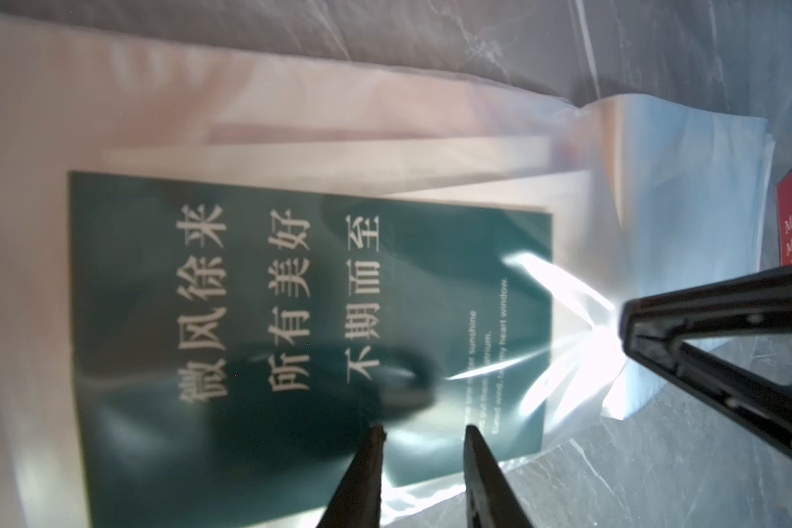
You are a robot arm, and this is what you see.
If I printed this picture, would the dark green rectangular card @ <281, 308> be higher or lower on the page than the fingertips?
higher
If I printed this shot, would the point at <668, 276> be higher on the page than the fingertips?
yes
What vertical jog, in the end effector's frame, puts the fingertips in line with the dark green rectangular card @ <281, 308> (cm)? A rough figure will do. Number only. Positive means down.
-4
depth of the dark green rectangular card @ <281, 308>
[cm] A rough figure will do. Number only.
9
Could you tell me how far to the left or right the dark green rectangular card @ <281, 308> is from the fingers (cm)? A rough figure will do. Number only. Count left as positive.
4
